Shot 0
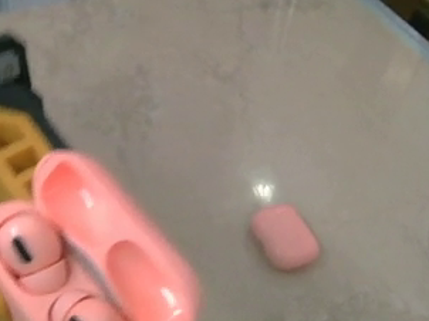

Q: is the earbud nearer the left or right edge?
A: left
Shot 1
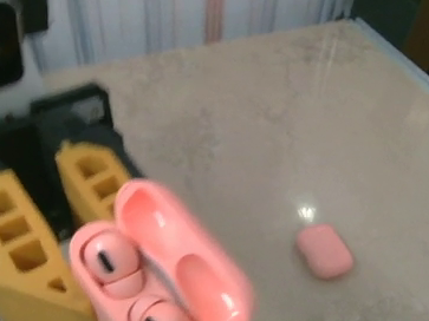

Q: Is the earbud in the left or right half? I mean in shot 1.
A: left
